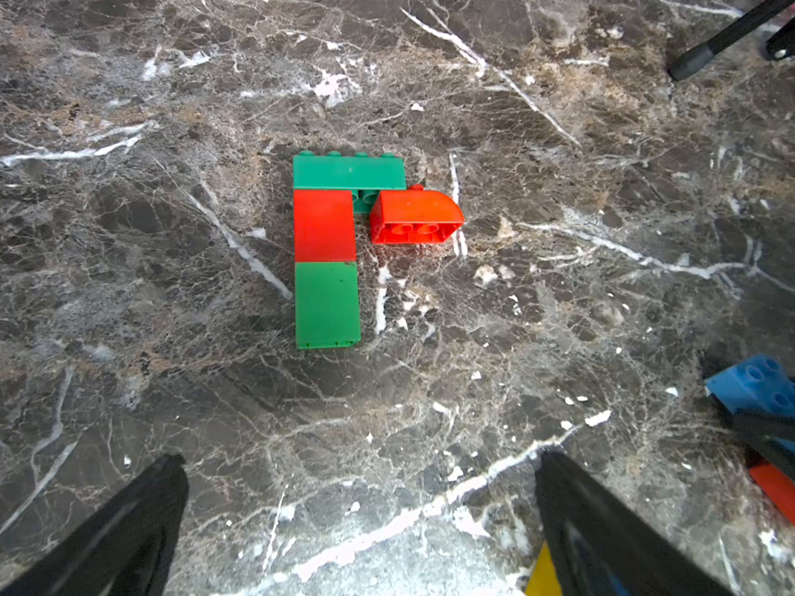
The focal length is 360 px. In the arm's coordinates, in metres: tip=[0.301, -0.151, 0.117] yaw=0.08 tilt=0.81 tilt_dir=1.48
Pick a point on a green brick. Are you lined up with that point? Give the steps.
Green brick: pixel (327, 281)
Where the gripper would land if it went straight down: (323, 433)
Gap right in the image ≈ -0.003 m
Gap up in the image ≈ 0.068 m
Image right, in the arm's axes = (cos(yaw), sin(yaw)) = (cos(0.08), sin(0.08)) = (0.997, 0.080)
Image up, in the arm's axes = (-sin(yaw), cos(yaw)) = (-0.080, 0.997)
Move = gap right × image right + gap up × image up = -0.003 × (0.997, 0.080) + 0.068 × (-0.080, 0.997) = (-0.008, 0.068) m
New position = tip + move = (0.301, -0.151) + (-0.008, 0.068) = (0.293, -0.083) m
Distance to move = √((-0.008)² + 0.068²) = 0.068 m
Lined up (within 0.02 m)? 0.068 ≥ 0.02, so no
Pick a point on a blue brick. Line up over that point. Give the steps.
Blue brick: pixel (752, 386)
Where the gripper would land if it went straight down: (323, 433)
Gap right in the image ≈ 0.252 m
Gap up in the image ≈ 0.020 m
Image right, in the arm's axes = (cos(yaw), sin(yaw)) = (cos(0.08), sin(0.08)) = (0.997, 0.080)
Image up, in the arm's axes = (-sin(yaw), cos(yaw)) = (-0.080, 0.997)
Move = gap right × image right + gap up × image up = 0.252 × (0.997, 0.080) + 0.020 × (-0.080, 0.997) = (0.250, 0.040) m
New position = tip + move = (0.301, -0.151) + (0.250, 0.040) = (0.551, -0.111) m
Distance to move = √(0.250² + 0.040²) = 0.253 m
Lined up already (within 0.02 m)? 0.253 ≥ 0.02, so no
